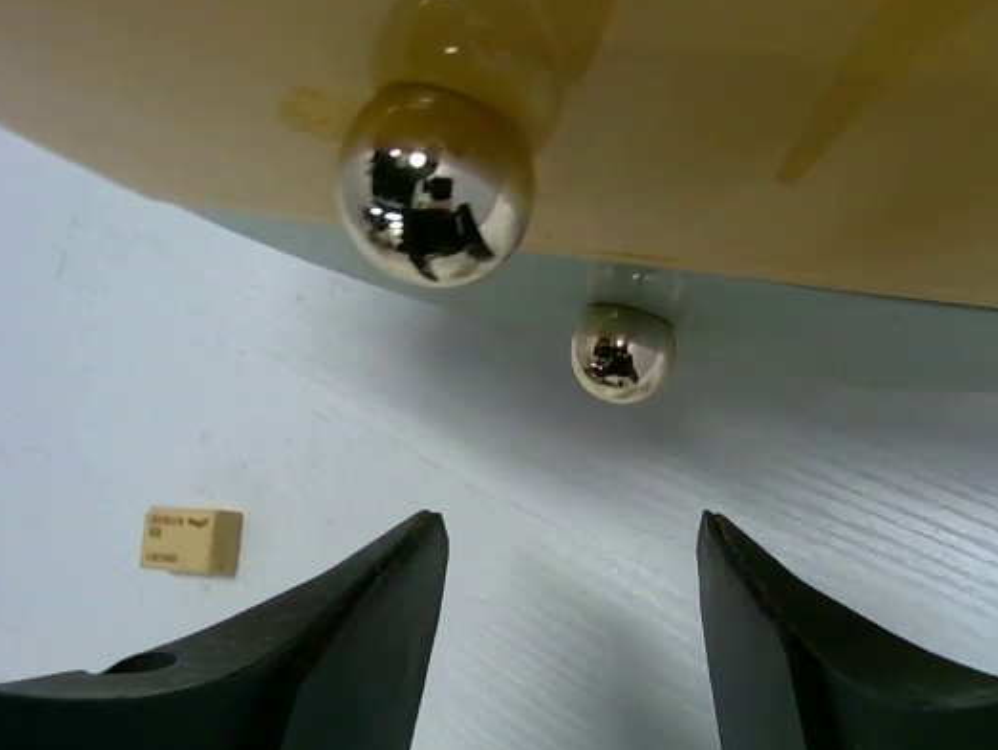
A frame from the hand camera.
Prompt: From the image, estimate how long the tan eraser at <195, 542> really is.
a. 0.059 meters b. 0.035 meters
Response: b

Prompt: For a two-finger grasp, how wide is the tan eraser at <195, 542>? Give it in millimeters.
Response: 21 millimeters

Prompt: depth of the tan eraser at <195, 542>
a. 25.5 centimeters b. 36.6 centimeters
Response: a

